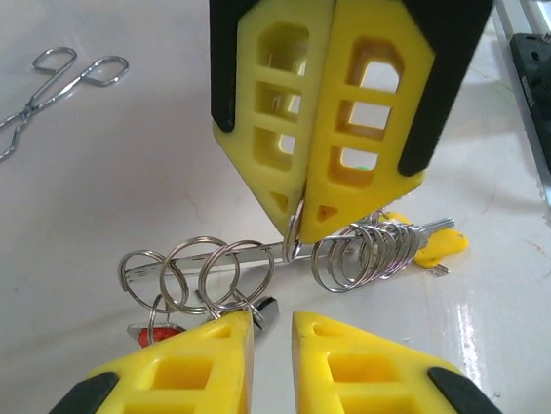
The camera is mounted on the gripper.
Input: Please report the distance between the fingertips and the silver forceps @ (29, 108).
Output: That's about 0.366 m.
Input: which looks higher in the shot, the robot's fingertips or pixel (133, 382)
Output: The robot's fingertips are higher in the shot.
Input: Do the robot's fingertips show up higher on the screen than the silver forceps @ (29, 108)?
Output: No.
